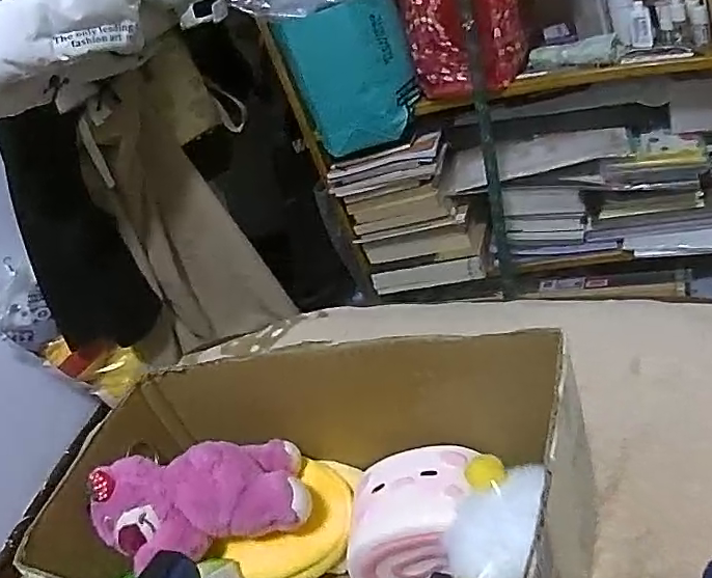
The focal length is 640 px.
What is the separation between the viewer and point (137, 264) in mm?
1090

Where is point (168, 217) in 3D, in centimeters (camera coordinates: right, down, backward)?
(-33.0, -13.1, -109.2)

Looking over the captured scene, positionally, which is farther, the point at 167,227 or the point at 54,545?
the point at 167,227

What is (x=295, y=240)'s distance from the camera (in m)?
1.228

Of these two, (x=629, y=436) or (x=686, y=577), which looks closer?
(x=686, y=577)

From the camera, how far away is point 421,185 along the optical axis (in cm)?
105.3

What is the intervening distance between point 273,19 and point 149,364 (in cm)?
64.3

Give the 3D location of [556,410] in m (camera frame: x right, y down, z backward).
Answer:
(0.070, 0.042, -0.215)

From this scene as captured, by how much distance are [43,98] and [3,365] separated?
577 mm

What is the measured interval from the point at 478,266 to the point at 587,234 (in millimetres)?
198

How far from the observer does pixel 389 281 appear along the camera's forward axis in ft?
3.877

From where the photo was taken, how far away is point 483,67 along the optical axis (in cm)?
89.3

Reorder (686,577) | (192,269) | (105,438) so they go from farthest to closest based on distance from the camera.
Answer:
(192,269) → (105,438) → (686,577)

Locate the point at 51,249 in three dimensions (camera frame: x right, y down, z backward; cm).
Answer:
(-51.1, -7.9, -98.7)

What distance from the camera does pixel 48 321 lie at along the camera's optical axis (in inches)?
42.11

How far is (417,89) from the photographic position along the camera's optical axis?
98.6cm

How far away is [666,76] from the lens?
0.893m

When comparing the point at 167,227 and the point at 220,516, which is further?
the point at 167,227

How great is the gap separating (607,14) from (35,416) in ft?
4.222

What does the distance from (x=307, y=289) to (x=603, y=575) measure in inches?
39.53

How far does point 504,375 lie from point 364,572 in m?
0.114

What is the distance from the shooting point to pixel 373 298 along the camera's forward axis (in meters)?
1.233

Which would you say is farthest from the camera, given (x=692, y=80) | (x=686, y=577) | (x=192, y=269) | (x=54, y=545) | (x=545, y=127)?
(x=192, y=269)
